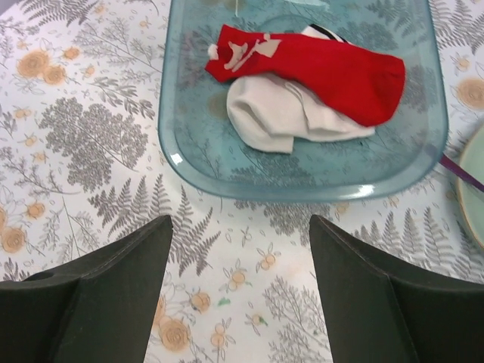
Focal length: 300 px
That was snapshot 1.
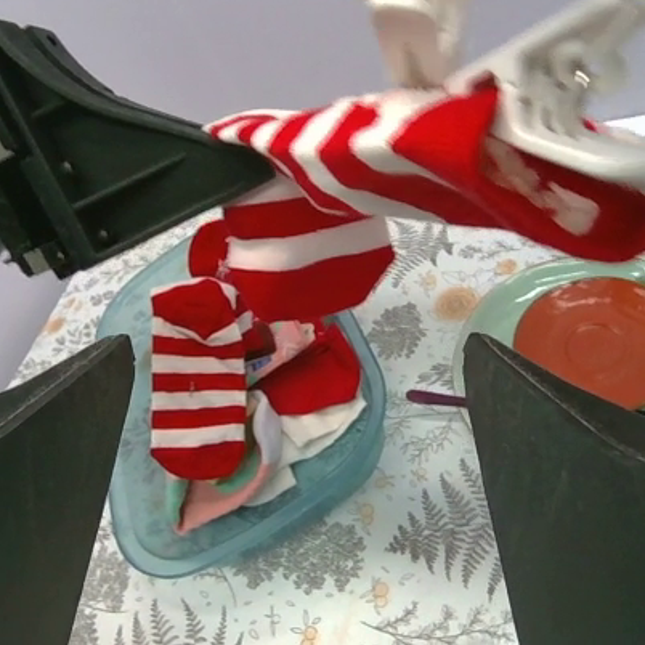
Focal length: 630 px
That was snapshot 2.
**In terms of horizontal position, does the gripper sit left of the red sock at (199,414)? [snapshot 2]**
No.

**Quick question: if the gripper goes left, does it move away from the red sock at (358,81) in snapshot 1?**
Yes.

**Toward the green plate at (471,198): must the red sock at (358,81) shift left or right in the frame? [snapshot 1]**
Right.

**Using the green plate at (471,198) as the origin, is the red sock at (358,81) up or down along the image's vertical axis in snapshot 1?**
Up.

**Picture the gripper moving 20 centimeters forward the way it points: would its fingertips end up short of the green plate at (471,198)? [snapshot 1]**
No.

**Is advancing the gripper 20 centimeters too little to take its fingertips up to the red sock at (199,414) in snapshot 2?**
No.

